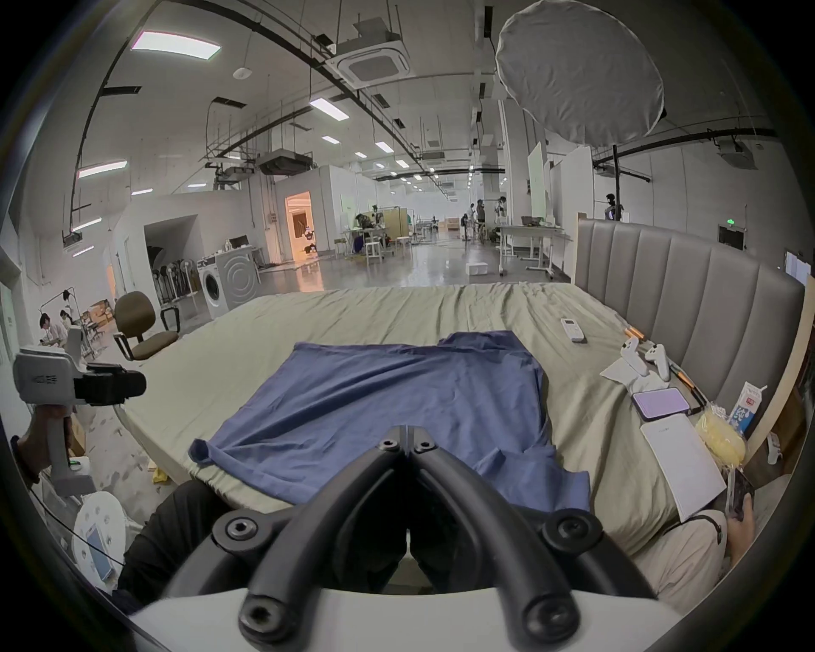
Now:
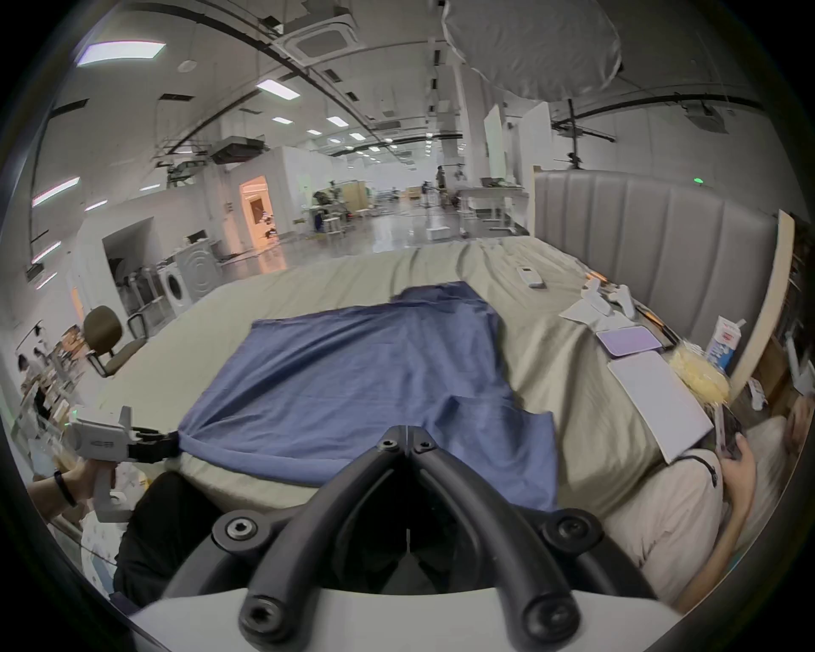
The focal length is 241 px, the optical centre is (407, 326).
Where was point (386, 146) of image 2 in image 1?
[429, 175]
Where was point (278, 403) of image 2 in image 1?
[323, 435]
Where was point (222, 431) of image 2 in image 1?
[262, 454]
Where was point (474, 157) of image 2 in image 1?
[514, 193]
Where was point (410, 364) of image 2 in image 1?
[458, 412]
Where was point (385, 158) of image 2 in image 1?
[427, 187]
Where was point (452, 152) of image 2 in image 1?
[493, 187]
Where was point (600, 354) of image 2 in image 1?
[634, 415]
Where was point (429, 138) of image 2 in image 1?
[471, 170]
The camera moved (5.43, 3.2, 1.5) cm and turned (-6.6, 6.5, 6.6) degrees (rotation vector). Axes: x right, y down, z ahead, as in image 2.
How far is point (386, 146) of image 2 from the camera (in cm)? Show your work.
Match in image 1: (429, 175)
Lens distortion: too large to triangulate
Depth by eye ≈ 584.2 cm
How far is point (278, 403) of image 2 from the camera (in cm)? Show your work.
Match in image 1: (323, 435)
Lens distortion: too large to triangulate
Depth by eye ≈ 36.8 cm
